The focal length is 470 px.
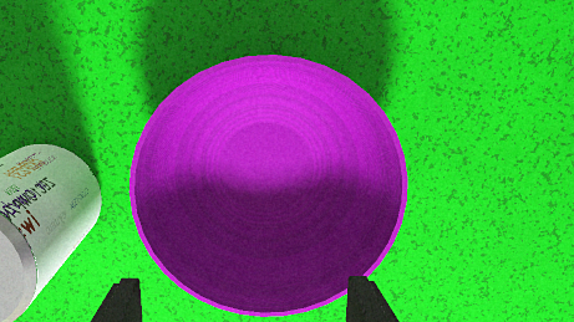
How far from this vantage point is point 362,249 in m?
0.297

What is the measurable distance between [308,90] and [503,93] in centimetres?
13.2

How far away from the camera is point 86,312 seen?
13.70 inches

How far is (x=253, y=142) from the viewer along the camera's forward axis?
1.034 ft

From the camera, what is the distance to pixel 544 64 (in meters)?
0.317

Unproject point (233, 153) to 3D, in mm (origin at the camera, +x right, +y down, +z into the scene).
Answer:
(-36, -5, 317)

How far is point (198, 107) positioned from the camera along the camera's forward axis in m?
0.287

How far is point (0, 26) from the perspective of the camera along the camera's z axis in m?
0.288

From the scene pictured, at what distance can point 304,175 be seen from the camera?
324mm

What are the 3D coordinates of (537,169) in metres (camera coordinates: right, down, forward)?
(0.170, 0.006, 0.337)

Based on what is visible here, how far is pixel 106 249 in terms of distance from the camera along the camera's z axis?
0.335 meters
